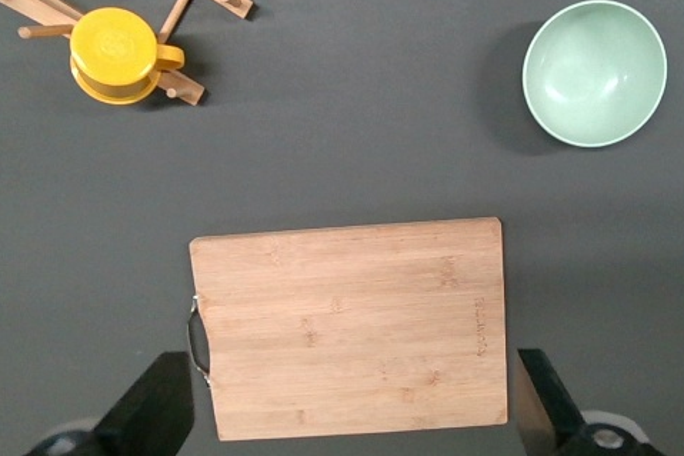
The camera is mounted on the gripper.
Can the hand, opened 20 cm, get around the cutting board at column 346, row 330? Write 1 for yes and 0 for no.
0

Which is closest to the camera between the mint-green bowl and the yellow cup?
the yellow cup

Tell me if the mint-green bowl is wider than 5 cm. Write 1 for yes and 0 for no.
1

